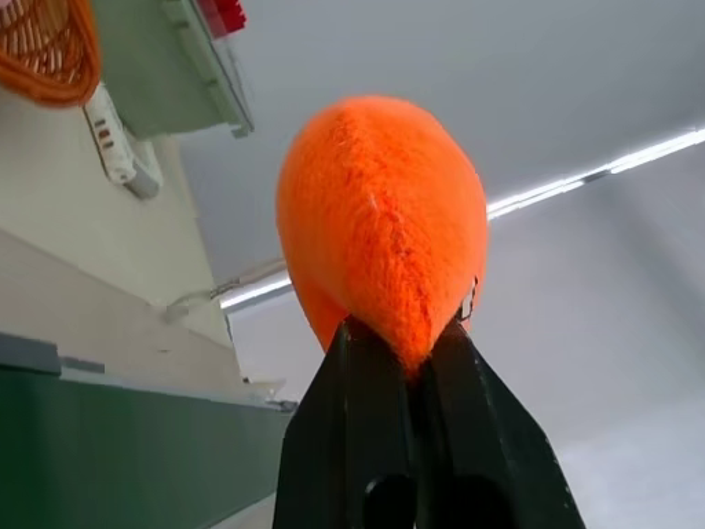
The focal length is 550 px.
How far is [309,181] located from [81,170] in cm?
44.1

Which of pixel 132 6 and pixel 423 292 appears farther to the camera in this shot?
pixel 132 6

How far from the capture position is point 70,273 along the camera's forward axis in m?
0.382

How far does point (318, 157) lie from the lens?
95mm

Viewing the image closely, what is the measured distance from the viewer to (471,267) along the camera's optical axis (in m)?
0.087

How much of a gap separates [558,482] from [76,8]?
1.515 ft

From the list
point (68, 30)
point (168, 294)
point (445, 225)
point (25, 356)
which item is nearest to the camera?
point (445, 225)

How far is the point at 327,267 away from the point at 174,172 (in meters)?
0.760

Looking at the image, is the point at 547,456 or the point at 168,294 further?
the point at 168,294

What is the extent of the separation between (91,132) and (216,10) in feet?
0.622

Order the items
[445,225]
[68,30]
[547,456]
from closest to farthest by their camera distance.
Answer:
1. [547,456]
2. [445,225]
3. [68,30]

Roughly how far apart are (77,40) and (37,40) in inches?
1.18

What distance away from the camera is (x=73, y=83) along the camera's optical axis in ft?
1.142

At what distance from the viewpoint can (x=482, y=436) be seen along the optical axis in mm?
64

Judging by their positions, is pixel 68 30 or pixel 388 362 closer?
pixel 388 362

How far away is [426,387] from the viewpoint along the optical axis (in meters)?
0.072

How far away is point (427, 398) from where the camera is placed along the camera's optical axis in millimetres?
70

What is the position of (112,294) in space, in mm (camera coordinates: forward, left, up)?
(439, 196, -24)

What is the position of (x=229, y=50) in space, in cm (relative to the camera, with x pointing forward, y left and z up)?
(62.2, 14.0, 24.3)

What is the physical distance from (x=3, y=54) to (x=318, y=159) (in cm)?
26.4

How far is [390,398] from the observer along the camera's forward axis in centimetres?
6.7

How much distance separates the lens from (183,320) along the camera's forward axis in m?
0.590

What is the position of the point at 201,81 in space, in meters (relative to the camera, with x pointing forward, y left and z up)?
(0.610, 0.168, 0.203)
